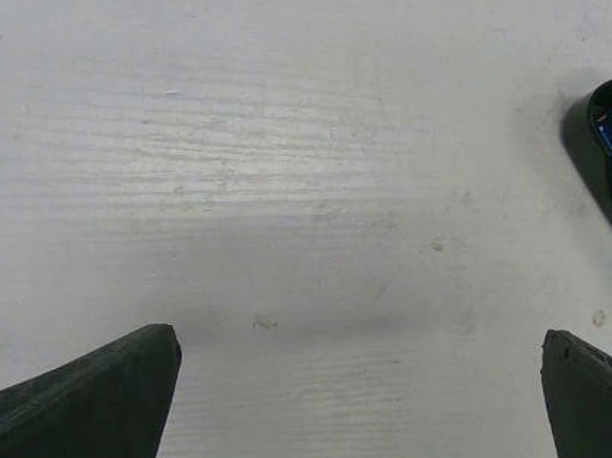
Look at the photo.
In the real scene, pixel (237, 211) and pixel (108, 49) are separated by 6.9 centimeters, point to point.
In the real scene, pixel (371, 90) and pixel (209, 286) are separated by 9.4 centimeters, point to point.
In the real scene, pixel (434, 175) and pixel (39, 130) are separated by 14.0 centimeters, point to point.
